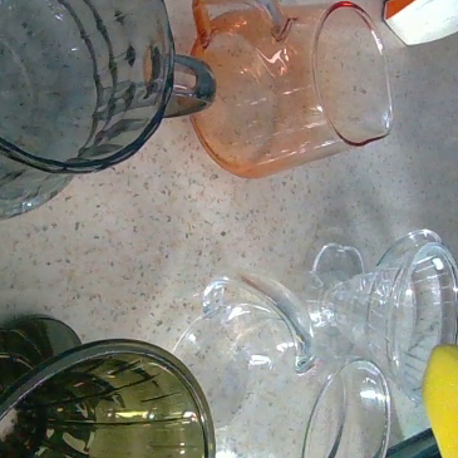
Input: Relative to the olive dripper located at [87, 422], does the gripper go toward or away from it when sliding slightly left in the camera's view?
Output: toward
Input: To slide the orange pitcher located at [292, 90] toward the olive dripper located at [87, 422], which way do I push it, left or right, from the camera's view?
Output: left
